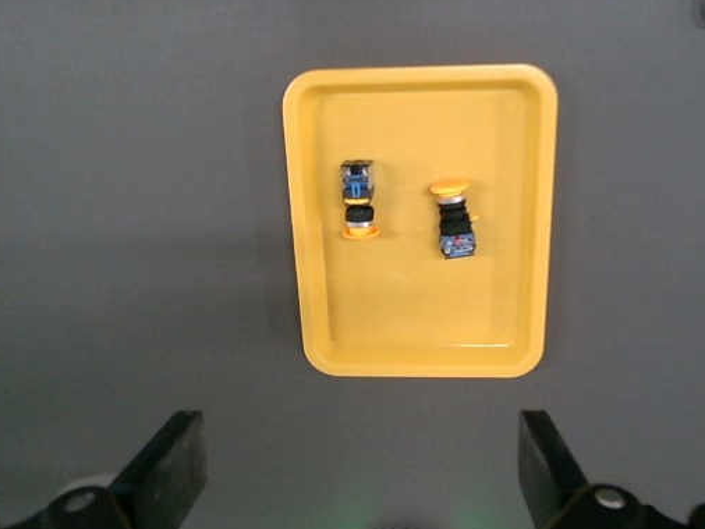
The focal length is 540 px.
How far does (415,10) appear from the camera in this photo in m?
0.510

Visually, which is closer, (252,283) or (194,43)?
(194,43)

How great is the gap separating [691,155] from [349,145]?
34.9cm

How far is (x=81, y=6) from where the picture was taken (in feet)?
1.819

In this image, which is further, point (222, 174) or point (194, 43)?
point (222, 174)

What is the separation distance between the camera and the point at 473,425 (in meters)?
0.654

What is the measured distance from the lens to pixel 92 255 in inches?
25.53

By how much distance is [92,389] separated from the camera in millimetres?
712

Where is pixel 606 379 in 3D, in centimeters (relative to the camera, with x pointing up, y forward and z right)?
(-13.3, 61.0, 29.4)

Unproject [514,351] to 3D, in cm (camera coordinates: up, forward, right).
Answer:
(-9.8, 60.1, 18.3)

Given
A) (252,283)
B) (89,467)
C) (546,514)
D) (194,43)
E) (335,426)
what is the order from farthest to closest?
(89,467) > (335,426) > (252,283) > (194,43) > (546,514)

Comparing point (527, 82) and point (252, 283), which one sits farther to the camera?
point (252, 283)

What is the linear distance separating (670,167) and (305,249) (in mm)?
388

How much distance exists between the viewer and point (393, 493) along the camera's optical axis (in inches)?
27.69

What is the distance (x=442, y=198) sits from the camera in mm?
538

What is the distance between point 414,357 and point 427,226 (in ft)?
0.504

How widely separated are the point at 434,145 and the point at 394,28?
121mm

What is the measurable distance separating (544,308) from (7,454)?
0.731m

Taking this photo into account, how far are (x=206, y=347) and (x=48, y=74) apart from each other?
1.143 feet

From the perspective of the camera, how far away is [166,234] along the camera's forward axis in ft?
2.056

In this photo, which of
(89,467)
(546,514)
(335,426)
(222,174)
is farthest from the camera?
(89,467)

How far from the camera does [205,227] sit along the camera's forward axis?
0.617 metres

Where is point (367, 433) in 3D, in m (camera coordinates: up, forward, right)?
(-0.209, 0.678, 0.019)
